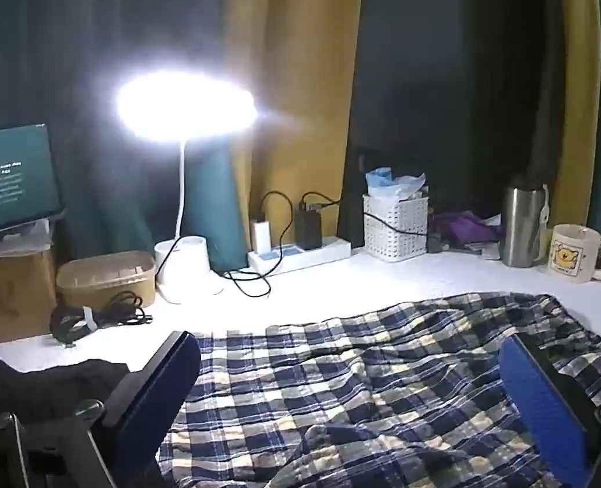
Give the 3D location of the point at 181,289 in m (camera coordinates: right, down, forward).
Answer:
(-0.185, 0.069, 0.531)

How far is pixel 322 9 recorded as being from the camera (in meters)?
0.496

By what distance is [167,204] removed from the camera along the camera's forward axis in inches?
21.28

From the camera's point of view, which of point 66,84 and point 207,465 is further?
point 66,84

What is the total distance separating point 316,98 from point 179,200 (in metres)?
0.280

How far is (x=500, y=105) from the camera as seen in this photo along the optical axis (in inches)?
30.53

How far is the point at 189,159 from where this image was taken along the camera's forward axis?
0.495 meters

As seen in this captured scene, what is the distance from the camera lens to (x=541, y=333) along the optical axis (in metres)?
0.334

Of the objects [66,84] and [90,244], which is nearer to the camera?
[66,84]

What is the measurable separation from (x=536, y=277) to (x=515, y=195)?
148 millimetres

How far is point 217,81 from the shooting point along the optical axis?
44.8cm

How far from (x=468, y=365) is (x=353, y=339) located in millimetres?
137

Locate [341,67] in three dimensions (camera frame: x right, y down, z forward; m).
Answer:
(0.062, -0.297, 0.552)

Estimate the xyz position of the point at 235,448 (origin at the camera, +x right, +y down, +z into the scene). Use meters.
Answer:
(-0.059, 0.168, 0.260)

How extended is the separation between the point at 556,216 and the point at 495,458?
852mm

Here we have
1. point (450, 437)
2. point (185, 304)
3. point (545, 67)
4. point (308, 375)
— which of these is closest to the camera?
point (450, 437)

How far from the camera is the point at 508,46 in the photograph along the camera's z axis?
72.9 cm

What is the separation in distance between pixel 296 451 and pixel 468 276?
18.28 inches

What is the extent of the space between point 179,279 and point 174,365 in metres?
0.477

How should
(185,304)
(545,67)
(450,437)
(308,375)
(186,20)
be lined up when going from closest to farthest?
(450,437) < (308,375) < (186,20) < (185,304) < (545,67)

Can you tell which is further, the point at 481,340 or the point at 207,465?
the point at 481,340

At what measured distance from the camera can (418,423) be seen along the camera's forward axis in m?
0.243

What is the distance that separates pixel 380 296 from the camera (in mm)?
524
